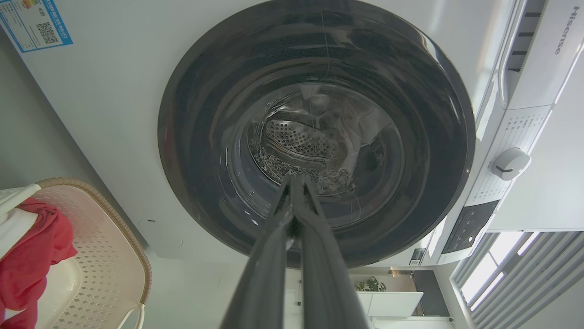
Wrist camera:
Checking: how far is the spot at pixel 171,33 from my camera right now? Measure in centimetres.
28.2 centimetres.
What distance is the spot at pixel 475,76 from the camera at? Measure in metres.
0.282 metres.
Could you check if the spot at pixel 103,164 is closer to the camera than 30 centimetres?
No.
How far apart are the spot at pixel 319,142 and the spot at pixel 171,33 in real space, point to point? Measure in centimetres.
26.6 centimetres.
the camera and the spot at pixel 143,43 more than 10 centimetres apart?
Yes.
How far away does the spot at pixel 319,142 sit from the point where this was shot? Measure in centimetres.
39.0 centimetres.
